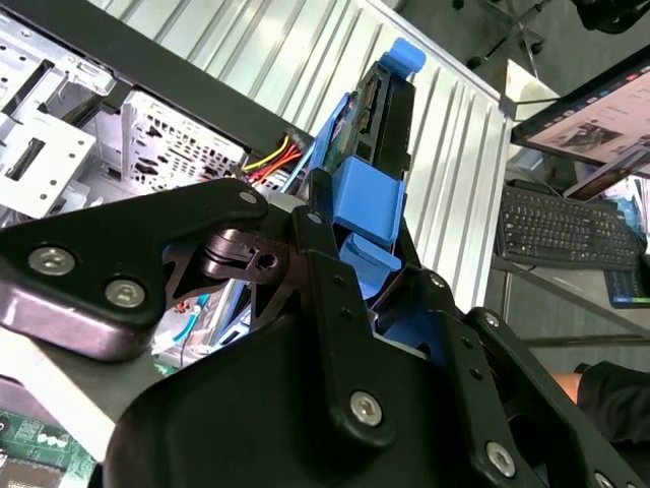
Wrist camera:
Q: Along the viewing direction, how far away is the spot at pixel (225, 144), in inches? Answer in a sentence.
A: The spot at pixel (225, 144) lies at roughly 11.0 inches from the camera.
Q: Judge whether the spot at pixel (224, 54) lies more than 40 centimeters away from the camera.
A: yep
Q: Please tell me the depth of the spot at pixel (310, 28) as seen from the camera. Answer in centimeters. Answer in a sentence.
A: The spot at pixel (310, 28) sits 57.4 centimeters from the camera.
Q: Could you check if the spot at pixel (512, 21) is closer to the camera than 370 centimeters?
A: yep
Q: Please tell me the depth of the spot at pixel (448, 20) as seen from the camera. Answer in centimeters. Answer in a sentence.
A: The spot at pixel (448, 20) is at a depth of 216.9 centimeters.
